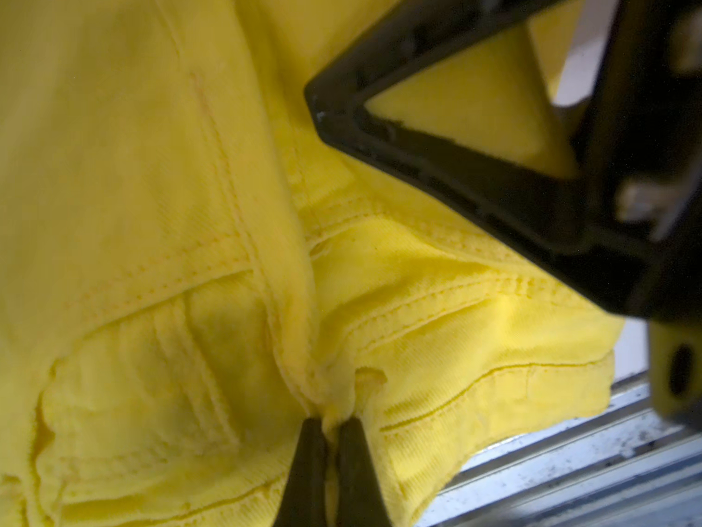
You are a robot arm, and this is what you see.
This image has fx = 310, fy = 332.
- Which of these is closer to the viewer: the spot at pixel (9, 141) or the spot at pixel (507, 489)?
- The spot at pixel (9, 141).
- Tell me if the spot at pixel (267, 309) is nearer to the camera than 5 cm. Answer yes or no.
- No.
- Is the camera more than 7 cm away from the spot at pixel (160, 312)? Answer yes or no.
- Yes.
- How much is the distance from the spot at pixel (74, 288) to the spot at pixel (362, 156)? No need to be exact.
- Roughly 10 cm.
